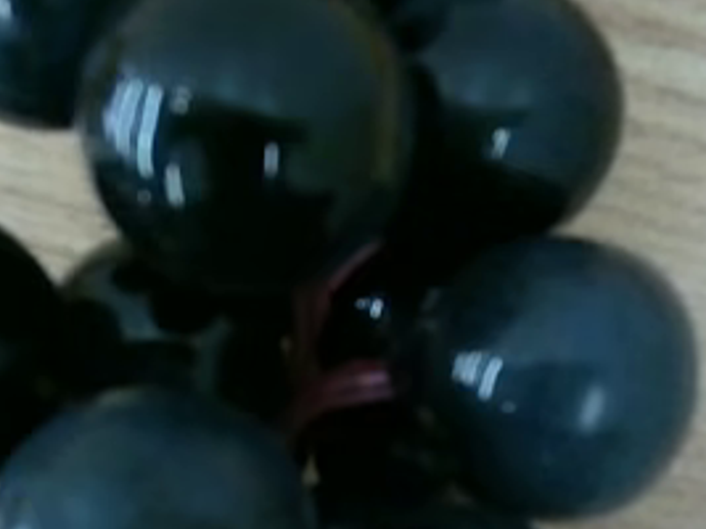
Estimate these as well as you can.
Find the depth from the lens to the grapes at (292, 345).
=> approx. 8.2 centimeters
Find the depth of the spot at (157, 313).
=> approx. 7.4 centimeters
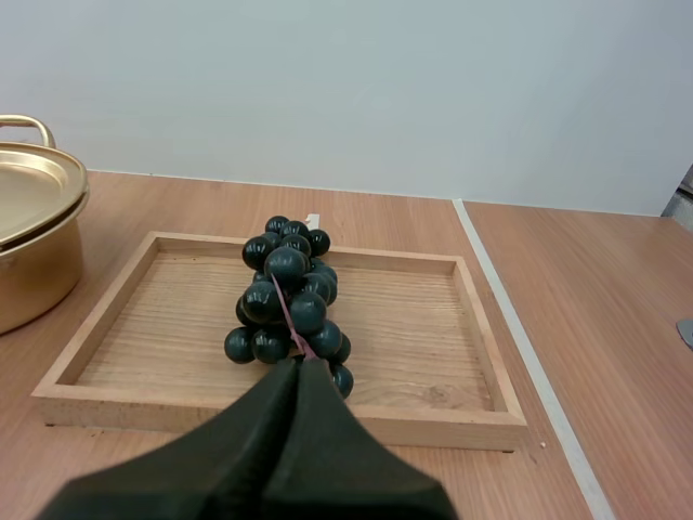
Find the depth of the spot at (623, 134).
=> approx. 45.1 centimeters
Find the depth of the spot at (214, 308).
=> approx. 29.9 centimeters
